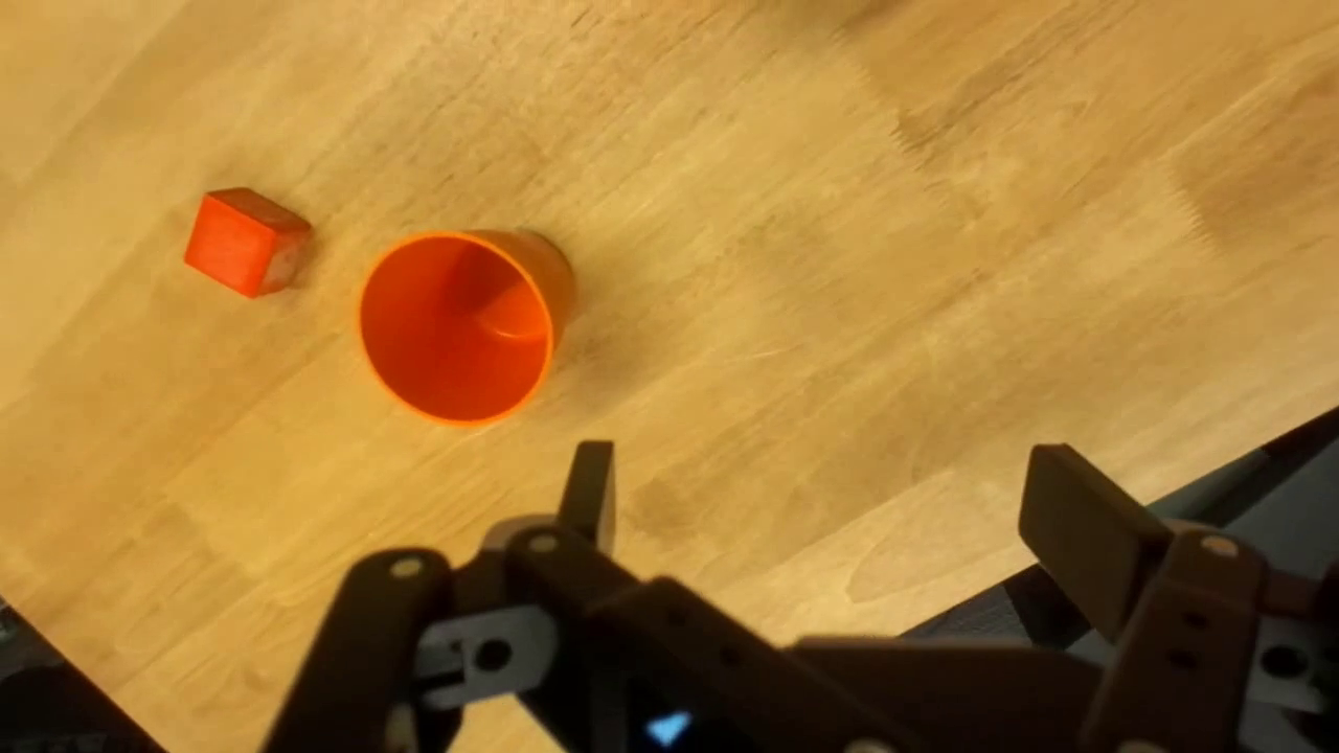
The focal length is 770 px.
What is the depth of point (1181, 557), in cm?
11.2
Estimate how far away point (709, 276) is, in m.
0.36
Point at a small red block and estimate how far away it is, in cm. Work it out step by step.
Location: (232, 250)
Opposite edges: (225, 285), (270, 200)
Size in the image = sqrt((270 - 225)^2 + (285 - 200)^2) = 96 px
Actual size: about 4.5 cm
Depth = focal length * actual size / size in the image = 770 * 4.5 / 96 = 36.1 cm
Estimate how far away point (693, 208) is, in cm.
35.2
